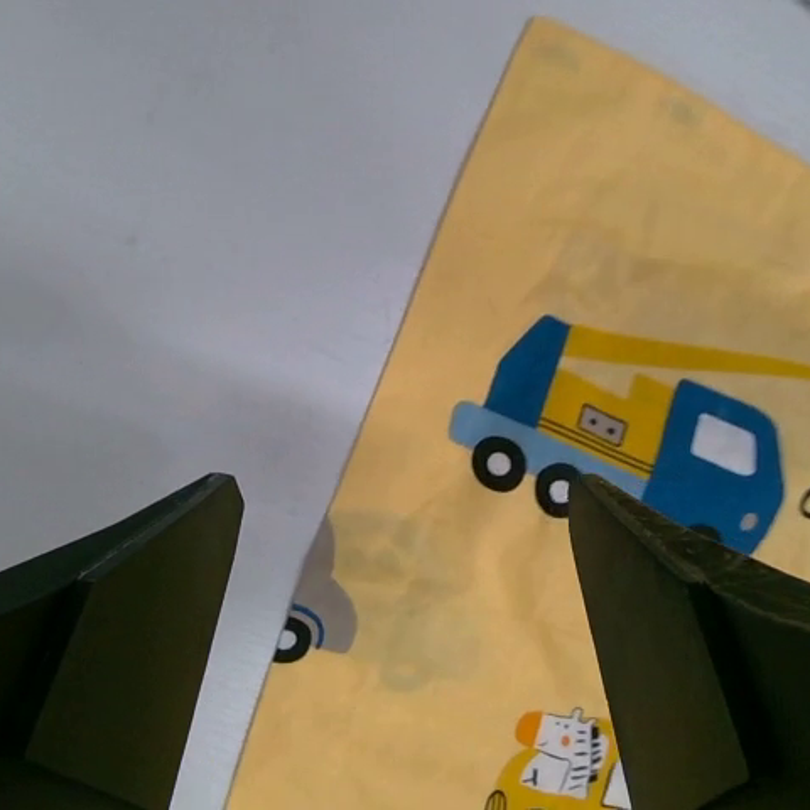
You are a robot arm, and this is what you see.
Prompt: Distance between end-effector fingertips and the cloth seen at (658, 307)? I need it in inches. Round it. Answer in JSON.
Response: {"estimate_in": 6}

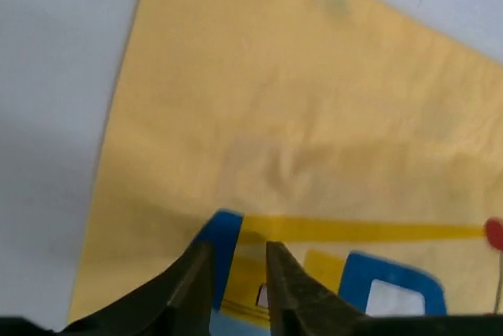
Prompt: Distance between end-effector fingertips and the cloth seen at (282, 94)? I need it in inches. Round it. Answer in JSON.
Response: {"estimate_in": 2}

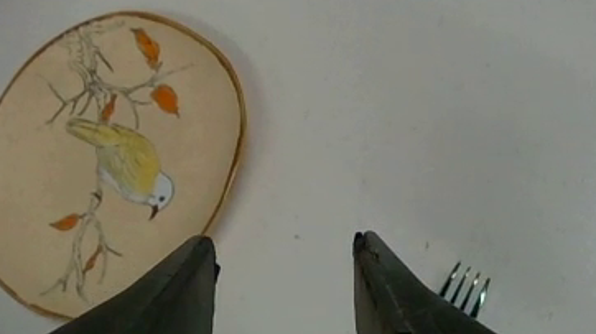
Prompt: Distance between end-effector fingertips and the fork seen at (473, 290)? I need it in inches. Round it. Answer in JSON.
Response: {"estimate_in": 8}

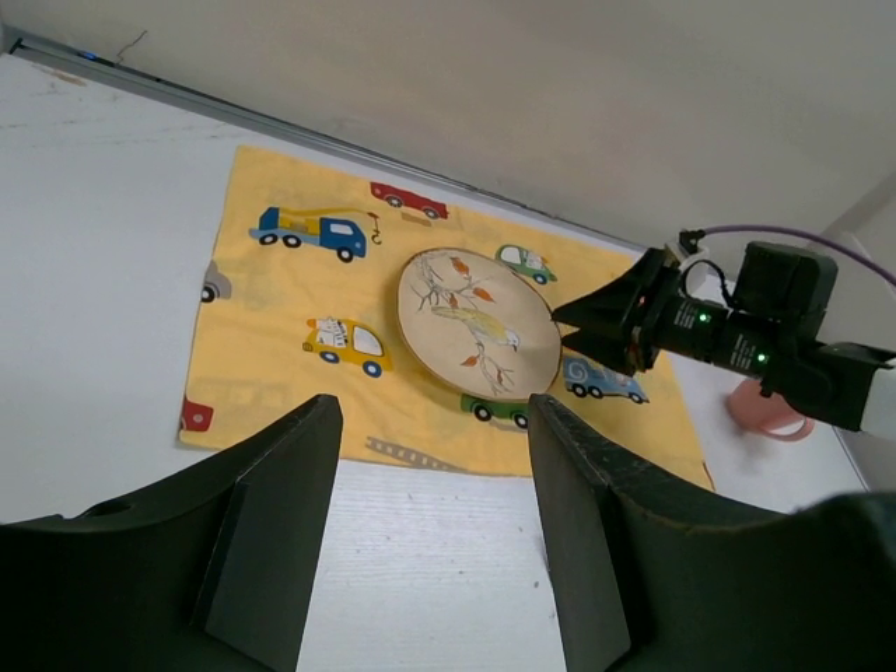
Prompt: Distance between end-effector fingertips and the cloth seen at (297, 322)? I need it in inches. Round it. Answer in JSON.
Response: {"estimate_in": 15}

